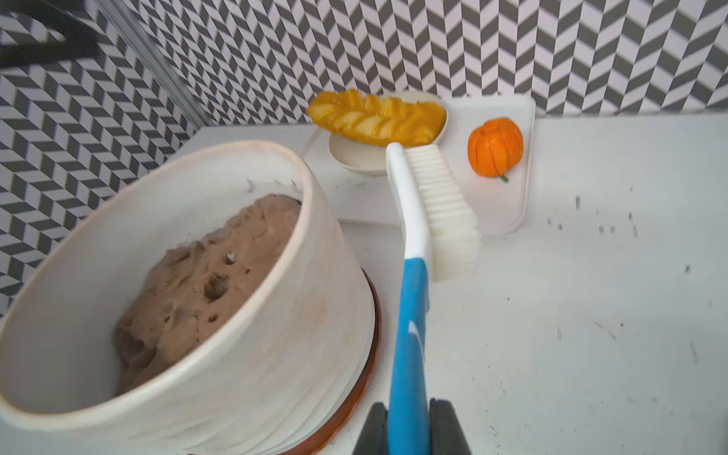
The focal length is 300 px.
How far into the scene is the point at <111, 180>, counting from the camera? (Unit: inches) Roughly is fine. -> Close to 26 in.
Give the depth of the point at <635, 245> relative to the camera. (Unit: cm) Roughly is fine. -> Around 28 cm.
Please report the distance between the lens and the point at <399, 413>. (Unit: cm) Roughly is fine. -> Looks like 7 cm.
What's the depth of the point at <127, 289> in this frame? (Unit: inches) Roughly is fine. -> 10 in or so.
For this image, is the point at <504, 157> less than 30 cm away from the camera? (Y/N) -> N.
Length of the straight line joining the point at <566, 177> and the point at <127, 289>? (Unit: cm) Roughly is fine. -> That's roughly 47 cm.
